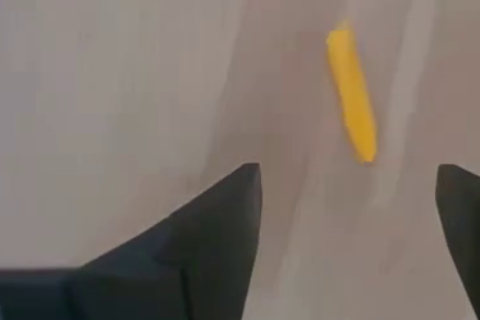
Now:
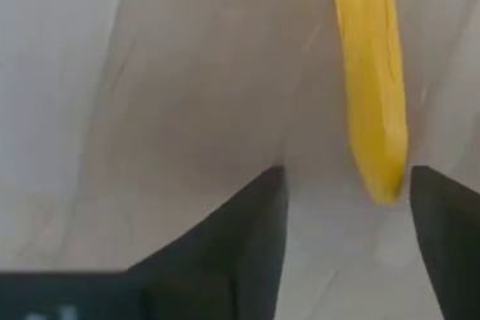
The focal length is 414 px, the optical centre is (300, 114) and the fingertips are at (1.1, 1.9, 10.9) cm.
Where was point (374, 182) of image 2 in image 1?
[361, 147]
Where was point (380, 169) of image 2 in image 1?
[362, 139]
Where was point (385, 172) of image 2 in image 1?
[365, 140]
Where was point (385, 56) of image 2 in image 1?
[357, 87]
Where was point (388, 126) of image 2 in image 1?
[365, 115]
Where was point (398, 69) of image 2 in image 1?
[365, 90]
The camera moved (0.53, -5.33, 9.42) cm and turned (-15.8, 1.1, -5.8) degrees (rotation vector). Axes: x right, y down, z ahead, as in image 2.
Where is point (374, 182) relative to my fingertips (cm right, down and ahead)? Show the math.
Match in image 1: (361, 147)
Lens distortion: small
Corrected for the turn = (361, 147) rotated by (15.8, -1.1, 5.8) degrees = (356, 38)
Parallax in y = 38 - 182 = -144 px
Pixels from centre = 38 - 114 = -76 px
Depth = (focal length * move down - pixels from centre * move ahead) / parallax = (414 * (-5.33) - (-76) * 9.42) / (-144) = (-2206.62 - (-715.92)) / (-144) = -1490.7 / (-144) = 10.4 cm
Right of the camera = (x - centre x) * depth / focal length = (374 - 300) * 10.4 / 414 = 1.9 cm
Down from the camera = (y - centre y) * depth / focal length = (182 - 114) * 10.4 / 414 = 1.7 cm
Offset = (right, down, depth) - fingertips = (1.9, 1.7, 10.4) - (1.1, 1.9, 10.9) = (0.8, -0.2, -0.5) cm
Is that point where the fingertips would close? yes
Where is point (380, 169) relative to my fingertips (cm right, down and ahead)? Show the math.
Match in image 1: (362, 139)
Lens distortion: small
Corrected for the turn = (362, 139) rotated by (15.8, -1.1, 5.8) degrees = (358, 30)
Parallax in y = 30 - 169 = -139 px
Pixels from centre = 30 - 114 = -84 px
Depth = (focal length * move down - pixels from centre * move ahead) / parallax = (414 * (-5.33) - (-84) * 9.42) / (-139) = (-2206.62 - (-791.28)) / (-139) = -1415.34 / (-139) = 10.2 cm
Right of the camera = (x - centre x) * depth / focal length = (380 - 300) * 10.2 / 414 = 2.0 cm
Down from the camera = (y - centre y) * depth / focal length = (169 - 114) * 10.2 / 414 = 1.4 cm
Offset = (right, down, depth) - fingertips = (2.0, 1.4, 10.2) - (1.1, 1.9, 10.9) = (0.9, -0.5, -0.7) cm
Is that point where the fingertips would close? yes
